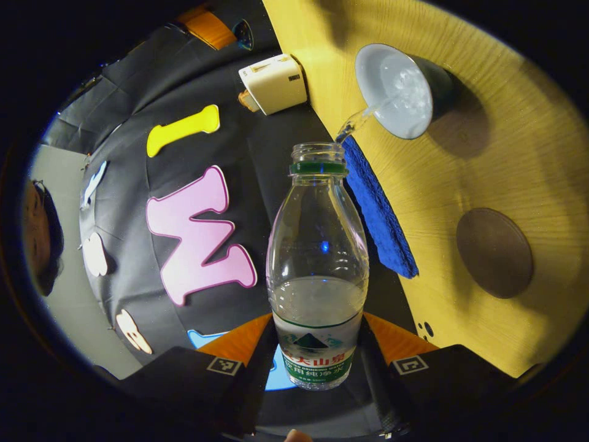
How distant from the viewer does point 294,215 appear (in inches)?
3.93

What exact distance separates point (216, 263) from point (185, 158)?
0.350m

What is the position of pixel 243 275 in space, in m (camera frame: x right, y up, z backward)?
(-0.115, -0.135, -0.409)

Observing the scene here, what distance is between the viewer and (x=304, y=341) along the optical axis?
95mm

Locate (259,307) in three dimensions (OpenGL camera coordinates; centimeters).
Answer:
(-8.2, -22.0, -39.7)

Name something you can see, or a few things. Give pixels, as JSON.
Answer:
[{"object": "round brown coaster", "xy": [495, 252]}, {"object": "clear water bottle", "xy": [317, 270]}, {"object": "teacup", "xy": [404, 89]}]

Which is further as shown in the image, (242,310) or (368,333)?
(242,310)

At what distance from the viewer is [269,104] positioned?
459mm

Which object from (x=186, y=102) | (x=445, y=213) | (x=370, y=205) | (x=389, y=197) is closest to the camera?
(x=445, y=213)

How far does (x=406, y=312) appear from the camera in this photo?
1.291 ft

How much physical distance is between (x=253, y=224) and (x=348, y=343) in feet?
1.200

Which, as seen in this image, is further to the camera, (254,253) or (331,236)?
(254,253)

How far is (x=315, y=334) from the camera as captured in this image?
0.093 m

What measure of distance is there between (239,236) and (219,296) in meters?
0.171

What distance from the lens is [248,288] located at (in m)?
0.405

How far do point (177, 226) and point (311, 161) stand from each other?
1.563 feet

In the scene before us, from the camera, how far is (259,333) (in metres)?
0.108

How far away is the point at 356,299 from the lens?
9.8 cm
